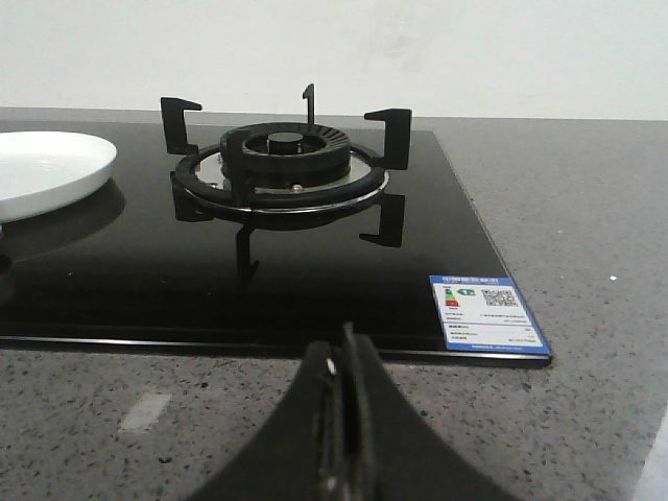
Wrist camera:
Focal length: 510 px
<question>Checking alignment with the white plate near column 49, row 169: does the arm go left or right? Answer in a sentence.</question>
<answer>To line up with the white plate near column 49, row 169, the gripper must shift left.</answer>
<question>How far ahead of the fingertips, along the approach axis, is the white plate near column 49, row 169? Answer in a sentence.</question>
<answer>In the gripper's forward direction, the gap from the tips to the white plate near column 49, row 169 measures 13.2 inches.</answer>
